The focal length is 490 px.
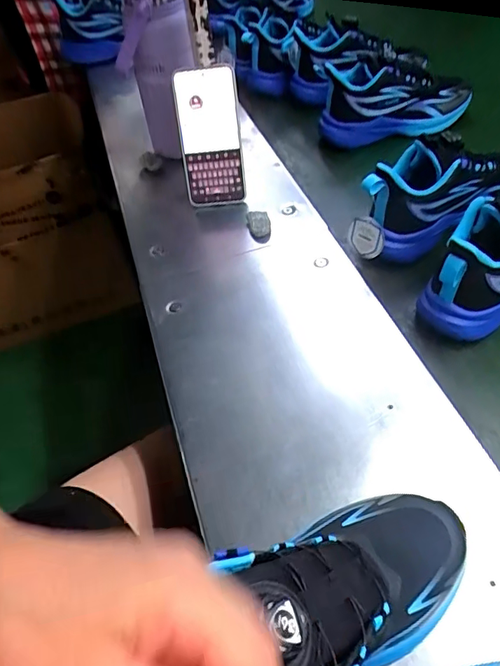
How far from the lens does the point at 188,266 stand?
0.58 m

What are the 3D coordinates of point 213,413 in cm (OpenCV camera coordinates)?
(-3.3, 7.2, 44.0)

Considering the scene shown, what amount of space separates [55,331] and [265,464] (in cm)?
125.4

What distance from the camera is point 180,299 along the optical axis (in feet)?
1.81

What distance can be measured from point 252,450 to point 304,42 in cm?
69.7

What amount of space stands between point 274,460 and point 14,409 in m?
1.44

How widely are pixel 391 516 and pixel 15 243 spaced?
125.4 cm

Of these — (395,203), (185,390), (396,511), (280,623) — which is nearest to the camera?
(280,623)

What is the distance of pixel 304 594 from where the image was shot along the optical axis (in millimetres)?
261

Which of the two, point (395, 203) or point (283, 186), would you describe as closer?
point (395, 203)

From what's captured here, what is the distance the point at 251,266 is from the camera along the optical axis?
55.9 centimetres

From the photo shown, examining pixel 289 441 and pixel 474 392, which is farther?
pixel 474 392

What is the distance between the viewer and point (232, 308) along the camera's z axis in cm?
52.2

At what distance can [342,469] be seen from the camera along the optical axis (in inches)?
16.12

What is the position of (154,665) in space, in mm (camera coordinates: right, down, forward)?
(-31, 108, 160)

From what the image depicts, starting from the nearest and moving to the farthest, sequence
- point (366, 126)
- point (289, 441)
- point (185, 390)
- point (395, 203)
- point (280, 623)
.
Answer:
1. point (280, 623)
2. point (289, 441)
3. point (185, 390)
4. point (395, 203)
5. point (366, 126)

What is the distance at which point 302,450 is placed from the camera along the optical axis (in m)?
0.42

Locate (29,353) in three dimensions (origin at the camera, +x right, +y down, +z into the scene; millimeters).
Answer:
(-697, 65, 1561)

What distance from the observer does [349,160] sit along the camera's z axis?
724 mm

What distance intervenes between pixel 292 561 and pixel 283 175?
0.54 metres

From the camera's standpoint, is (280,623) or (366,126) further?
(366,126)

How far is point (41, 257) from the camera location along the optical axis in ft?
4.43

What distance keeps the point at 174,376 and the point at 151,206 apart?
0.27 metres
